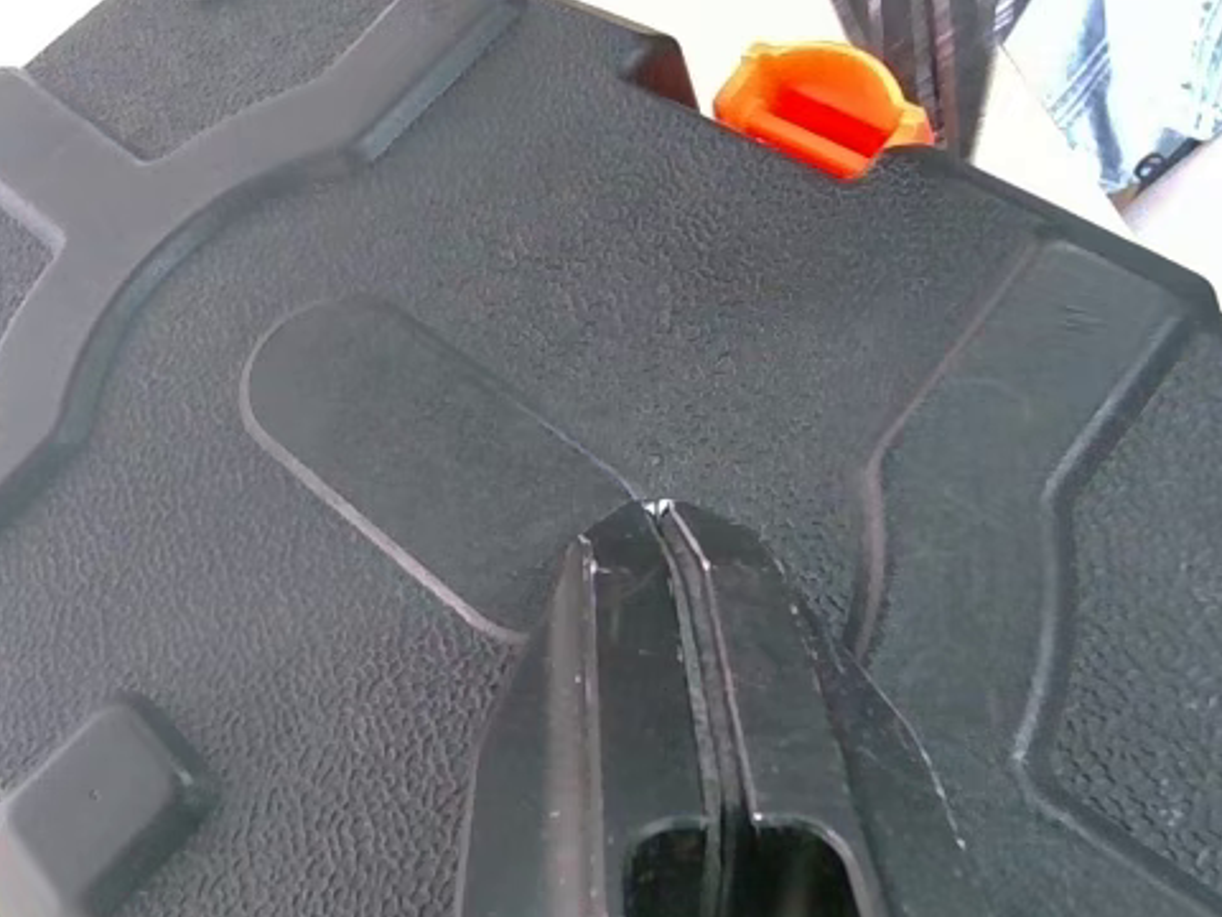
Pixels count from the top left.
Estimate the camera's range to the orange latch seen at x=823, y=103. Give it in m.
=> 0.126m from the camera.
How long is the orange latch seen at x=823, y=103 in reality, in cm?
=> It's about 2.4cm long.
